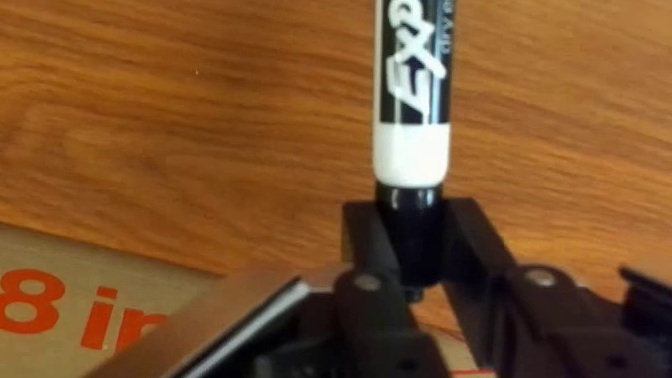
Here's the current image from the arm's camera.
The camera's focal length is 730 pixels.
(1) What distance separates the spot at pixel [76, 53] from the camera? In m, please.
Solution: That's 0.230 meters.
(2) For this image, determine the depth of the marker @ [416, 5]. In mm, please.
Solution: Approximately 151 millimeters.
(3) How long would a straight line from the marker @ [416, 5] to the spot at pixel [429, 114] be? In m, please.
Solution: They're about 0.023 meters apart.
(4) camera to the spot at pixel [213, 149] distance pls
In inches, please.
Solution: 9.8 inches, roughly.
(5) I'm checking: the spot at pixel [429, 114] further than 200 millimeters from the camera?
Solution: No
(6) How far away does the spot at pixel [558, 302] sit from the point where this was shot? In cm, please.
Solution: About 12.5 centimeters.
